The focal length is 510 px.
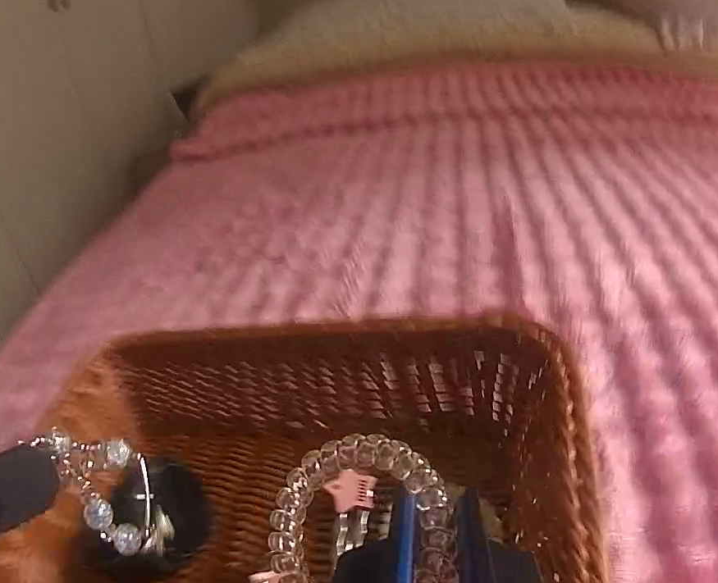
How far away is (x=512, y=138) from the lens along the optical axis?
2.125 ft

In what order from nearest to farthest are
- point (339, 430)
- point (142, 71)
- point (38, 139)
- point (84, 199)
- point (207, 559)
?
point (207, 559), point (339, 430), point (38, 139), point (84, 199), point (142, 71)

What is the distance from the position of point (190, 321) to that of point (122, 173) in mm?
1435

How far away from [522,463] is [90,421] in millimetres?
252

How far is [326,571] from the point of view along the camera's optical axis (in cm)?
19.5

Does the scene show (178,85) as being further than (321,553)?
Yes

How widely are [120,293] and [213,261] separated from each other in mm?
110

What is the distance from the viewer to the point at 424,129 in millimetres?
738

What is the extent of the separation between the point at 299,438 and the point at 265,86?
90.2 centimetres

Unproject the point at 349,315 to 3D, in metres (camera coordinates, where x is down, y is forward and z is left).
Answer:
(0.017, 0.372, 0.007)

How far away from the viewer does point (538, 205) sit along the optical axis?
1.539 feet

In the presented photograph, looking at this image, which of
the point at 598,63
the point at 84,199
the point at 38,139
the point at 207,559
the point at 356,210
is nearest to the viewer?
the point at 207,559

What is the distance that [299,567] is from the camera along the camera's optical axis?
0.119 metres

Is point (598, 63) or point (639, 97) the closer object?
point (639, 97)

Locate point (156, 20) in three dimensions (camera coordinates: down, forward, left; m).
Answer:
(-1.067, 1.635, 0.801)

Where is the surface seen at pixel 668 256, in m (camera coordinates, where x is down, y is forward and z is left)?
(-0.039, 0.362, -0.251)

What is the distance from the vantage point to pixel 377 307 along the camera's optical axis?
14.72 inches

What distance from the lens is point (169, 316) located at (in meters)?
0.429

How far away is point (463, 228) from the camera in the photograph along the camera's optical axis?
0.451 m

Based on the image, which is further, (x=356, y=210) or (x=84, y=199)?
(x=84, y=199)

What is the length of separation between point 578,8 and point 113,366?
3.613 ft

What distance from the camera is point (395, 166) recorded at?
2.028ft

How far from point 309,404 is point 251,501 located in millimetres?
61
